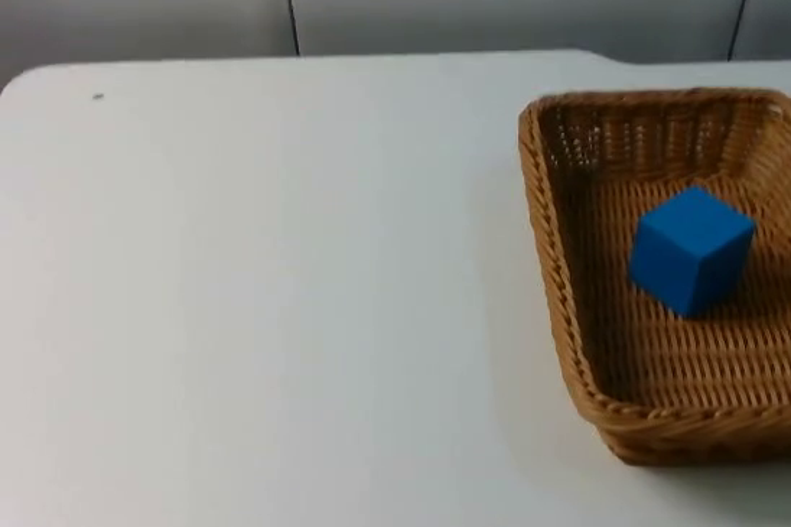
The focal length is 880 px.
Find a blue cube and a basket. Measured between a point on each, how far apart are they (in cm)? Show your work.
Blue cube: at (690, 250), depth: about 51.9 cm
Basket: at (576, 358), depth: about 46.0 cm
Difference across the image: about 9.7 cm
Depth difference = 51.9 - 46.0 = 5.9 cm
Straight-line distance = sqrt(difference across the image^2 + depth difference^2) = sqrt(9.7^2 + 5.9^2) = 11.4 cm
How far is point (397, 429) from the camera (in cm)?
51.0
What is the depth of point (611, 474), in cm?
49.0
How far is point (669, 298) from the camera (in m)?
0.554
